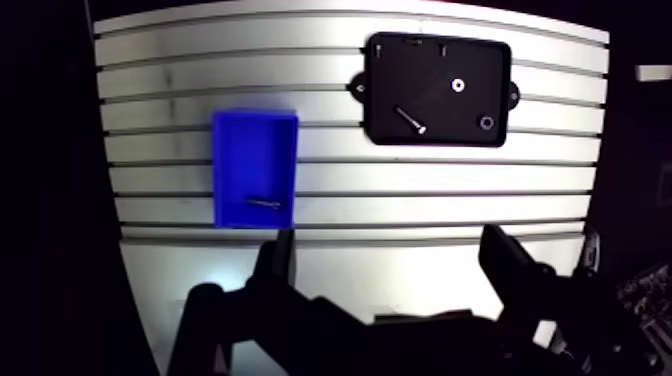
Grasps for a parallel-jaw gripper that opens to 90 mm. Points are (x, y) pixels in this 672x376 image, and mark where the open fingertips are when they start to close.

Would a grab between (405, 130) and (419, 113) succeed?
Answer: Yes

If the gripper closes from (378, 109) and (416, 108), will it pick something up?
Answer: No

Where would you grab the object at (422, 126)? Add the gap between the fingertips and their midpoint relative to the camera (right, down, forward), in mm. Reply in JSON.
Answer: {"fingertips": [[399, 127], [415, 109]], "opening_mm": 33, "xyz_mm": [115, -99, 501]}

